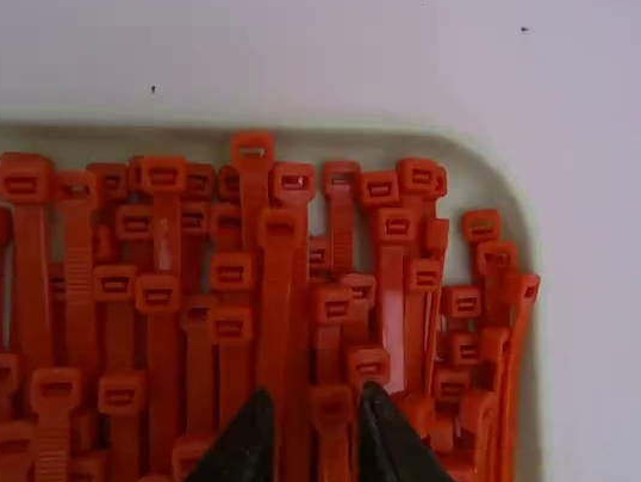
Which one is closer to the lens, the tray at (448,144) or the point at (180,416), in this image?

The point at (180,416)

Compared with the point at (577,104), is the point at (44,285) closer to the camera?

Yes

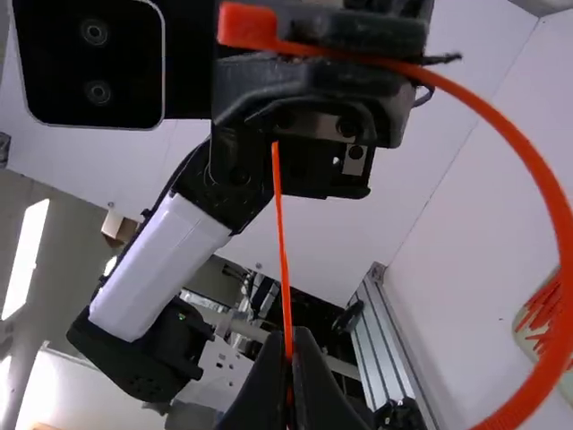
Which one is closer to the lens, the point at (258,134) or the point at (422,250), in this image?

The point at (258,134)

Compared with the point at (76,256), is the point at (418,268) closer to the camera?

Yes

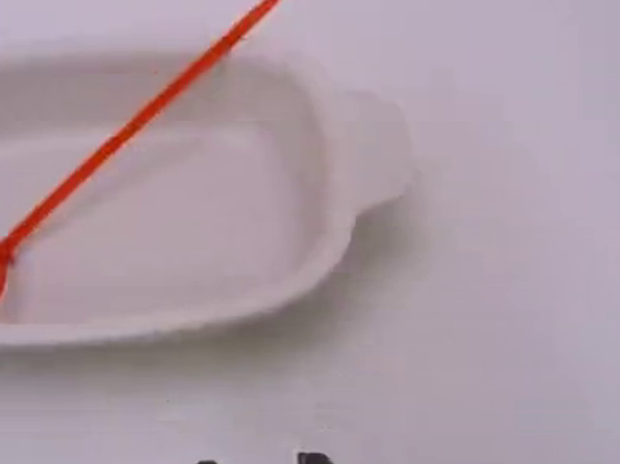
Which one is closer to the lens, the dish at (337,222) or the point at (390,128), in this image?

The dish at (337,222)

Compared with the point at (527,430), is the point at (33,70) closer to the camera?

No

